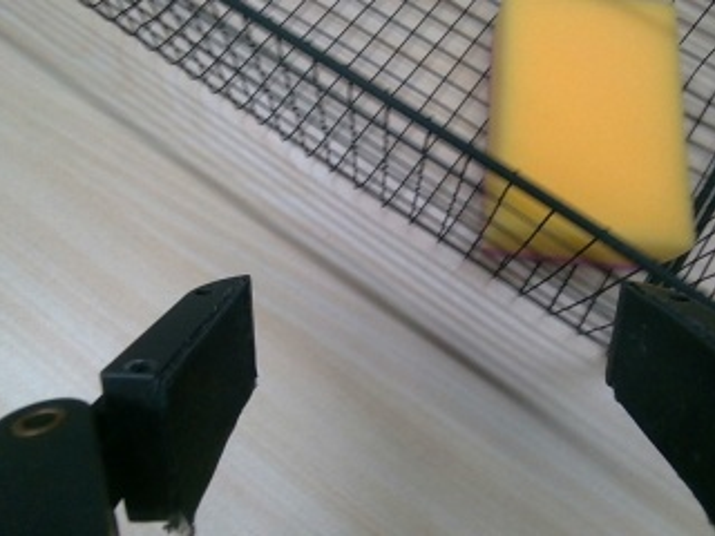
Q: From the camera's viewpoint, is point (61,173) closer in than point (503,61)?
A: No
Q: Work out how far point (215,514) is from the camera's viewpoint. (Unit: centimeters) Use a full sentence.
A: By my estimate, point (215,514) is 17.3 cm from the camera.
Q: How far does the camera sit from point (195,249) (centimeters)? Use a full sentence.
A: Point (195,249) sits 20.0 cm from the camera.
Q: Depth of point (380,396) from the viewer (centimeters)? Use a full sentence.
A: The distance between the lens and point (380,396) is 18.2 cm.
